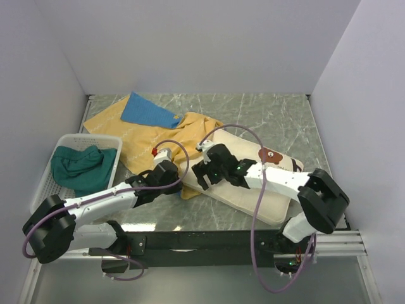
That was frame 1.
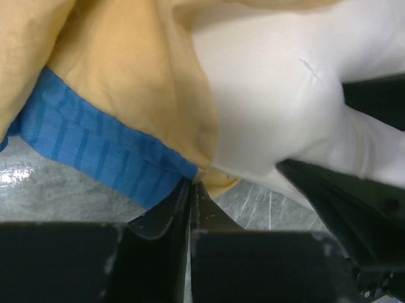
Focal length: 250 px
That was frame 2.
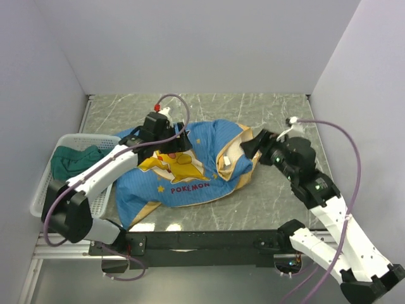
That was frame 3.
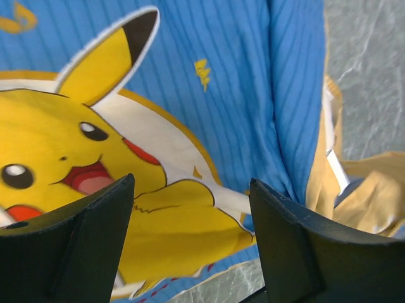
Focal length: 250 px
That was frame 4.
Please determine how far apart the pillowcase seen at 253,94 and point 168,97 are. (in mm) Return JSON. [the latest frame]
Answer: {"estimate_mm": 78}
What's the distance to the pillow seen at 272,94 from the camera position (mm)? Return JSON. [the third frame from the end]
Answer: {"estimate_mm": 135}
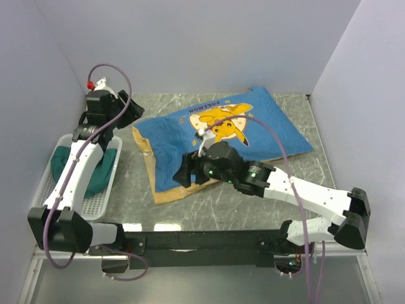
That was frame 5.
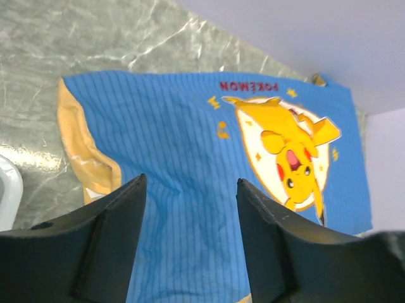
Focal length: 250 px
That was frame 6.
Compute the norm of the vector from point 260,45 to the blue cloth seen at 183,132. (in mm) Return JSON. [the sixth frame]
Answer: {"estimate_mm": 325}
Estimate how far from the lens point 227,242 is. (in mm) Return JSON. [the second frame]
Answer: {"estimate_mm": 32}
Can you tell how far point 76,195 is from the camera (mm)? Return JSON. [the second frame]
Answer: {"estimate_mm": 175}
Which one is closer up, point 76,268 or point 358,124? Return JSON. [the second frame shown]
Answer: {"estimate": "point 76,268"}
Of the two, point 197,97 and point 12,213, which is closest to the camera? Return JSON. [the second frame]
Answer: {"estimate": "point 197,97"}
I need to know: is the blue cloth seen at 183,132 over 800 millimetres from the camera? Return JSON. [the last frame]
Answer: {"estimate": false}
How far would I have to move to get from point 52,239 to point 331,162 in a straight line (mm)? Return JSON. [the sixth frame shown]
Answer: {"estimate_mm": 576}
